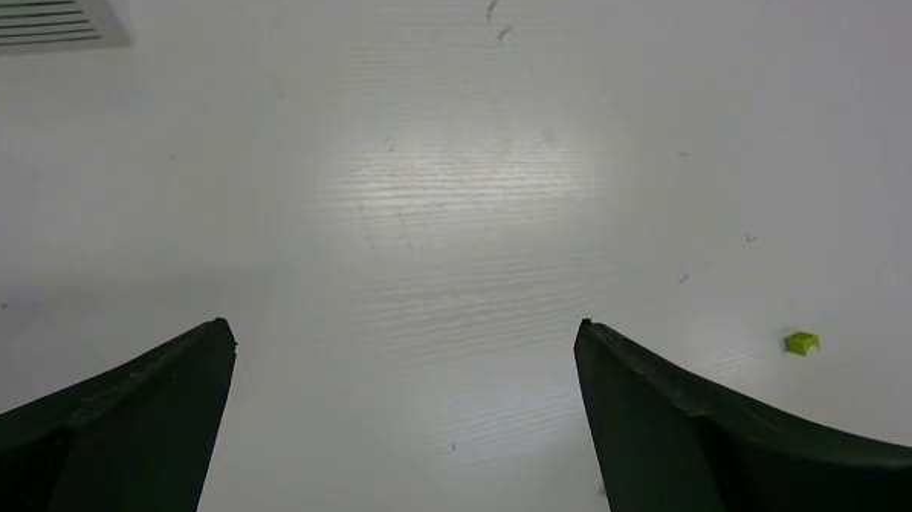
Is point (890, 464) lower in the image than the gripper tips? Yes.
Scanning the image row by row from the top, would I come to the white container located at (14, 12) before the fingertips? Yes.
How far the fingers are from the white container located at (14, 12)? I estimate 0.206 m.
